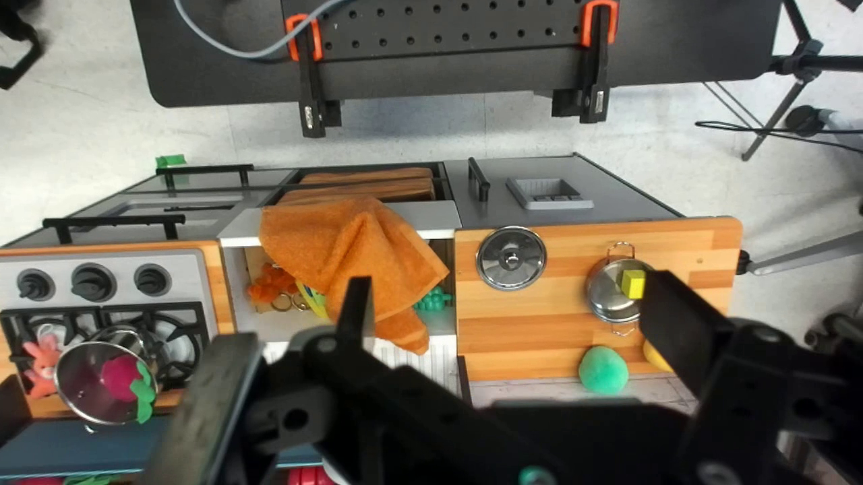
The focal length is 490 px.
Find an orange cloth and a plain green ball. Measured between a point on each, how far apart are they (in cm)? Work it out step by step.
Orange cloth: at (340, 240), depth ≈ 67.5 cm
Plain green ball: at (603, 372), depth ≈ 77.2 cm
Difference across the image ≈ 44.4 cm
Depth difference = 77.2 − 67.5 = 9.7 cm
Total distance = √(difference across the image² + depth difference²) = √(44.4² + 9.7²) = 45.4 cm
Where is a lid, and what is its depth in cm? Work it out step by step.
Location: (510, 256)
Edge pixels: (486, 283), (535, 234)
Apparent size = √((535 − 486)² + (283 − 234)²) = 69 px
True size ≈ 10.0 cm
Distance = focal length × true size ÷ apparent size = 490 × 10.0 ÷ 69 = 71.0 cm
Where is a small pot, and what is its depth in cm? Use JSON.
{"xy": [615, 308], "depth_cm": 75.4}
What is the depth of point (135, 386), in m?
0.67
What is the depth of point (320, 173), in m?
1.23
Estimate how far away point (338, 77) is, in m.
0.59
